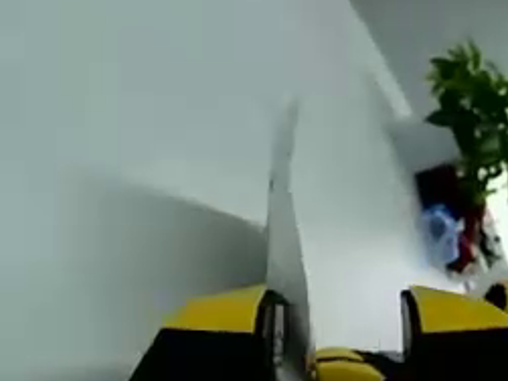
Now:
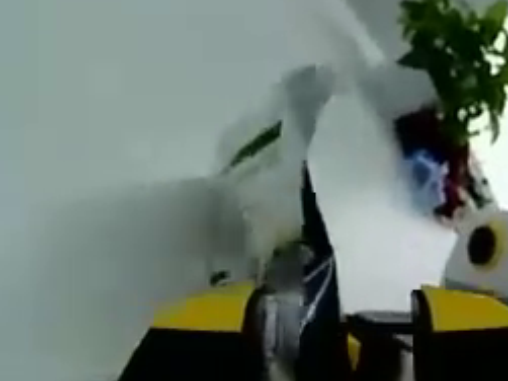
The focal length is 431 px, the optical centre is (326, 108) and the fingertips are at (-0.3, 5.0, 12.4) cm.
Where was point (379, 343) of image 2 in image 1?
[390, 374]
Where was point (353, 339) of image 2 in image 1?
[368, 368]
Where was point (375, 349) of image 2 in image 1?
out of view
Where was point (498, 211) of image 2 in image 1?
out of view
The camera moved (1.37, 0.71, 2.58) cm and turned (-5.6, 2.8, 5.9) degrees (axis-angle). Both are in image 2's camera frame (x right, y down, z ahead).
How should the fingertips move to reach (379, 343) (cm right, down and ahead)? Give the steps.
Same point in image 1: (390, 374)
Lens distortion: too large to triangulate
Depth by eye ≈ 15.8 cm
Right of the camera ≈ 2.2 cm
Down from the camera ≈ 9.7 cm
Offset = (right, down, depth) - fingertips = (2.2, 9.7, 15.8) - (-0.3, 5.0, 12.4) = (2.5, 4.7, 3.4) cm
Between the fingers? no
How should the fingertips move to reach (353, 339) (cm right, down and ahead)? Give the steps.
Same point in image 1: (368, 368)
Lens distortion: too large to triangulate
Depth by eye ≈ 15.7 cm
Right of the camera ≈ 1.1 cm
Down from the camera ≈ 9.4 cm
Offset = (right, down, depth) - fingertips = (1.1, 9.4, 15.7) - (-0.3, 5.0, 12.4) = (1.4, 4.4, 3.3) cm
Between the fingers? no
